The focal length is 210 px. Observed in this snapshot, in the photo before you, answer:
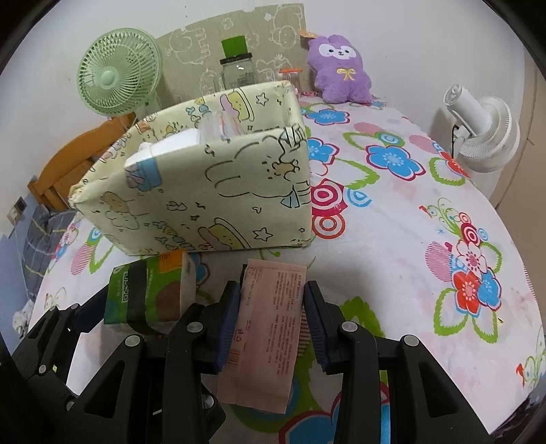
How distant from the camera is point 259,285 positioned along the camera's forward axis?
0.409 feet

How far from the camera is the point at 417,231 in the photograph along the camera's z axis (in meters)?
0.154

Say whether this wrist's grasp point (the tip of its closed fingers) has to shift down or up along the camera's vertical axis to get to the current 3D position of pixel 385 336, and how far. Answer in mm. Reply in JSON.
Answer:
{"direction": "down", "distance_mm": 30}

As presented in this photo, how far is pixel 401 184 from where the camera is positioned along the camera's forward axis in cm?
19.4

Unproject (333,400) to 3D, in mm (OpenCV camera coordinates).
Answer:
(37, 98, 92)

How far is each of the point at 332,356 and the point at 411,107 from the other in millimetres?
763

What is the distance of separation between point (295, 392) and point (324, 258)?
9.9 centimetres

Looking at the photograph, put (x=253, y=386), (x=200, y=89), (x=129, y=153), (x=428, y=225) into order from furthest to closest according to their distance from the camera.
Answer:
(x=200, y=89), (x=129, y=153), (x=428, y=225), (x=253, y=386)

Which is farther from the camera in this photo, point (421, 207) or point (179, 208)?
point (421, 207)

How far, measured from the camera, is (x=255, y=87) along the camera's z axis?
18.9 cm

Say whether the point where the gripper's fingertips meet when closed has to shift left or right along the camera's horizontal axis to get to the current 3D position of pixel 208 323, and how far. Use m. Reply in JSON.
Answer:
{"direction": "left", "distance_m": 0.027}

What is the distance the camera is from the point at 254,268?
133 mm

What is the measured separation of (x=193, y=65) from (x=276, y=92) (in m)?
0.443

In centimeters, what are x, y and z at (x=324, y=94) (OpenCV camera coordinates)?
(11.9, -31.1, 38.3)

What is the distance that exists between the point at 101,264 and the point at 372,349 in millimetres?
280

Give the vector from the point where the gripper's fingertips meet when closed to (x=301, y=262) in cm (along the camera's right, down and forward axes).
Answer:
(2.2, -1.5, 2.8)

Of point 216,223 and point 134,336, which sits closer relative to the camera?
point 134,336

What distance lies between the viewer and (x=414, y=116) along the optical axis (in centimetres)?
50.8

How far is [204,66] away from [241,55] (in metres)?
0.186

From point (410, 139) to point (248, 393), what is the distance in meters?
0.374

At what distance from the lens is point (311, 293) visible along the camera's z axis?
0.105 meters

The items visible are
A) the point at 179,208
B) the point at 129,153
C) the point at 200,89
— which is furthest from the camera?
the point at 200,89

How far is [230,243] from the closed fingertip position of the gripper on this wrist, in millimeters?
52

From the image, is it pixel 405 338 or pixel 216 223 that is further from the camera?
pixel 216 223

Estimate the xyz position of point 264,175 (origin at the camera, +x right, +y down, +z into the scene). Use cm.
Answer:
(-0.4, -3.1, 11.0)

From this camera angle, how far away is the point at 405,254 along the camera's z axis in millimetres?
143

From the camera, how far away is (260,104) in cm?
20.2
